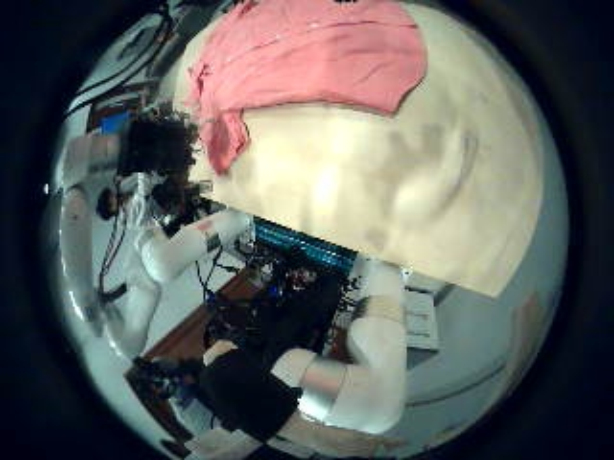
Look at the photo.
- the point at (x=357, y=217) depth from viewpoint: 24.9 cm
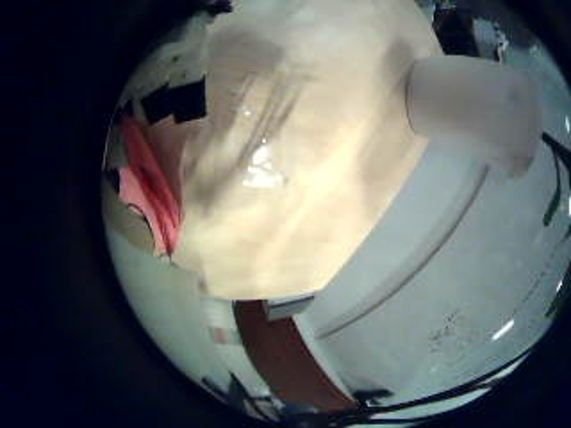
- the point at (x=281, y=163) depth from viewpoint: 14.2 cm
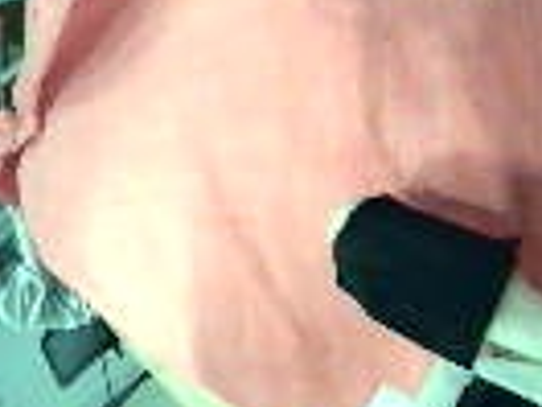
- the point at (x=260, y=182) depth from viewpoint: 8.7 cm
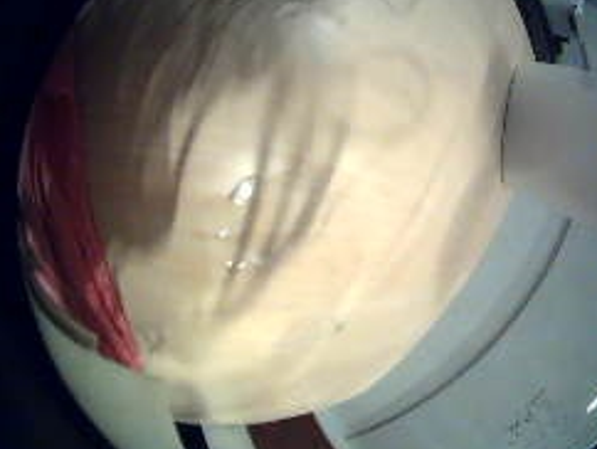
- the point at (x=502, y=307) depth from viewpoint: 35.4 cm
